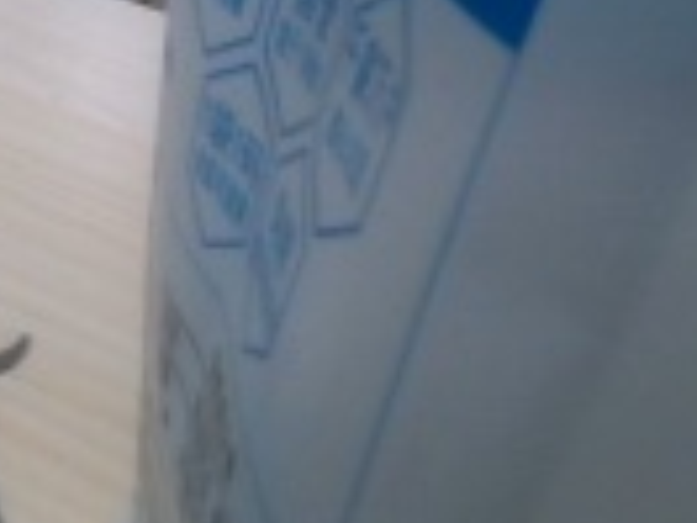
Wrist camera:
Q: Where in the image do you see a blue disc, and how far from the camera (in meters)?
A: blue disc not found
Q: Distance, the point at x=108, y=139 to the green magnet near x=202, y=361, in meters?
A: green magnet not found
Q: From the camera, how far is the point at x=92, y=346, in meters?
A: 0.276m
